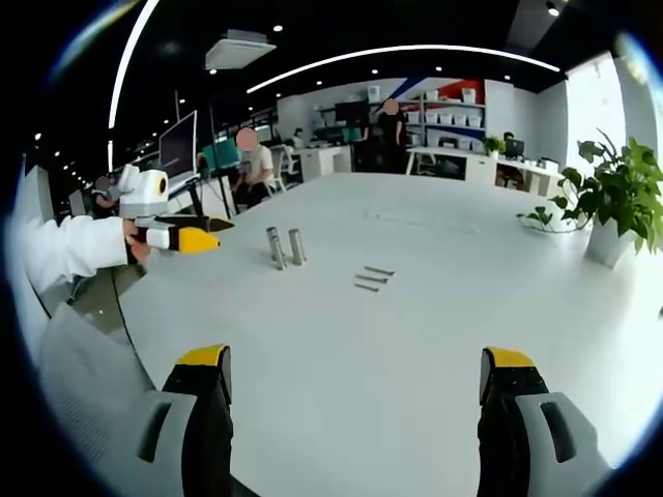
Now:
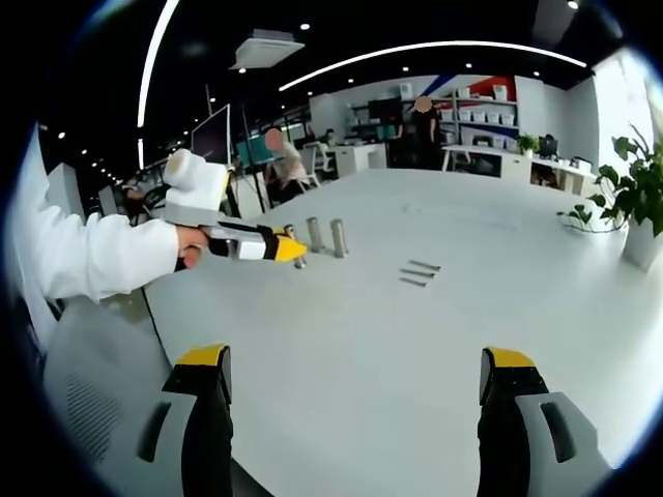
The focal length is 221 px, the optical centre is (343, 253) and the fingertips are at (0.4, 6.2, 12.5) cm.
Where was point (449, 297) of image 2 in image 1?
[402, 302]
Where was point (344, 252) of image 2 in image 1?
[302, 259]
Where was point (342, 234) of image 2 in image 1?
[299, 242]
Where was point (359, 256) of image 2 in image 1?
[317, 262]
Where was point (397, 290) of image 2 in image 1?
[351, 296]
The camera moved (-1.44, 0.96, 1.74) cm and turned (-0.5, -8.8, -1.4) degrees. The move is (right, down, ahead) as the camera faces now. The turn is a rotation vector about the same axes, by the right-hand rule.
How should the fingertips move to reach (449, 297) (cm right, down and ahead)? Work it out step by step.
Same point in image 1: (402, 302)
Lens distortion: too large to triangulate
Depth by eye ≈ 25.9 cm
Right of the camera ≈ 13.6 cm
Down from the camera ≈ 5.7 cm
Offset = (right, down, depth) − fingertips = (13.6, 5.7, 25.9) − (0.4, 6.2, 12.5) = (13.2, -0.5, 13.4) cm
Would the fingertips close on that exact spot? no
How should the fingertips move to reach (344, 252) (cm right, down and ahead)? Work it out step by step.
Same point in image 1: (302, 259)
Lens distortion: small
With the camera's turn undone = (302, 259) rotated by (0.5, 8.8, 1.4) degrees = (336, 256)
Shift in x = 336 − 344 = -8 px, too small to triangulate
Depth by eye ≈ 38.5 cm
Right of the camera = (x − centre x) × depth ÷ focal length = (344 − 343) × 38.5 ÷ 221 = 0.2 cm
Down from the camera = (y − centre y) × depth ÷ focal length = (252 − 253) × 38.5 ÷ 221 = -0.2 cm
Offset = (right, down, depth) − fingertips = (0.2, -0.2, 38.5) − (0.4, 6.2, 12.5) = (-0.2, -6.4, 26.0) cm
Would the fingertips close on that exact spot? no
